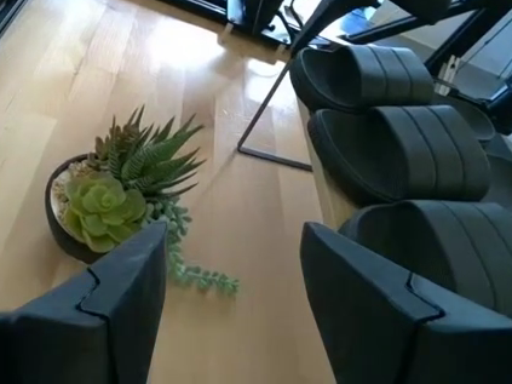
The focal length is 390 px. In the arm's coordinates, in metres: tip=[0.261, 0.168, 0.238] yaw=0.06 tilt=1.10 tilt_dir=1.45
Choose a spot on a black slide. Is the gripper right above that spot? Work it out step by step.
Black slide: pixel (400, 153)
Going straight down, the gripper lands: below the image
Gap right in the image ≈ 0.165 m
Gap up in the image ≈ 0.140 m
Image right, in the arm's axes = (cos(yaw), sin(yaw)) = (cos(0.06), sin(0.06)) = (0.998, 0.060)
Image up, in the arm's axes = (-sin(yaw), cos(yaw)) = (-0.060, 0.998)
Move = gap right · image right + gap up · image up = 0.165 · (0.998, 0.060) + 0.140 · (-0.060, 0.998) = (0.156, 0.150) m
Goal = tip + move = (0.261, 0.168) + (0.156, 0.150) = (0.417, 0.318) m
Distance to move = √(0.156² + 0.150²) = 0.216 m
Lined up (within 0.02 m)? 0.216 ≥ 0.02, so no
